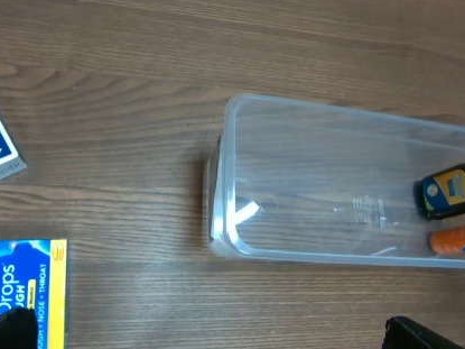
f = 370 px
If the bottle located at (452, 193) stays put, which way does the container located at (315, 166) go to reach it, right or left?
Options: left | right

right

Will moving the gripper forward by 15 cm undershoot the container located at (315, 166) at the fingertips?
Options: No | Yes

Yes

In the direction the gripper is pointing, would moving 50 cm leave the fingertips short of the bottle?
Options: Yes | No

No

